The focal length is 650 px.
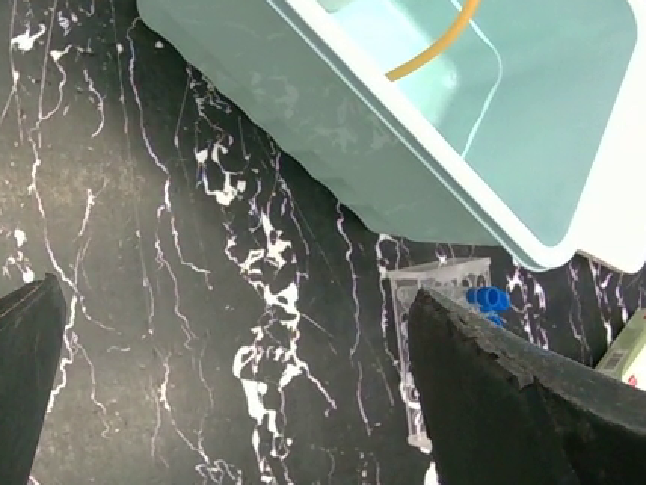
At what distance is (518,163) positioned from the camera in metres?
0.452

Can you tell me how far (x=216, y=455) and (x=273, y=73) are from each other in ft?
0.776

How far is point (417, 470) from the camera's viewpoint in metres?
0.517

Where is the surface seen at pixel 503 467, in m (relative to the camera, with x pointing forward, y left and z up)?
(0.100, -0.026, -0.033)

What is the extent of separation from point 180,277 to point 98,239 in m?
0.057

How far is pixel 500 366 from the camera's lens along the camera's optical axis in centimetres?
10.0

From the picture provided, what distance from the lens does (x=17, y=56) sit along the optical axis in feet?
1.113

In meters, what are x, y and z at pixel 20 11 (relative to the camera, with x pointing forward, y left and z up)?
(0.341, 0.169, 0.129)

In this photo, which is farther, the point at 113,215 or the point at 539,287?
the point at 539,287

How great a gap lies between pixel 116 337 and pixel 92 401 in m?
0.038

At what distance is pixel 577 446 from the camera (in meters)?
0.079

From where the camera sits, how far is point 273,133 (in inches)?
16.70

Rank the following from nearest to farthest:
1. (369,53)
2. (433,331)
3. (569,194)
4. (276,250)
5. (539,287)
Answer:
(433,331) < (569,194) < (276,250) < (369,53) < (539,287)

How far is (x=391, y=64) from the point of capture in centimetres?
50.9

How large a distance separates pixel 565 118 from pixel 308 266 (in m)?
0.197

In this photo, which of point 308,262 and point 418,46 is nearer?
point 308,262

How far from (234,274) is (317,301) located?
0.070 metres

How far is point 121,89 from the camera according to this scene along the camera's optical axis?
37.7 centimetres

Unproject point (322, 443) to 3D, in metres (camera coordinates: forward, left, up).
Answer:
(0.462, 0.002, -0.139)

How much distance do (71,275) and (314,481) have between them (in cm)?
22.2

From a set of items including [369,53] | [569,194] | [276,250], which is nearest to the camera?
[569,194]

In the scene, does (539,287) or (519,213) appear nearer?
(519,213)

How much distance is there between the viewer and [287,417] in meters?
0.444
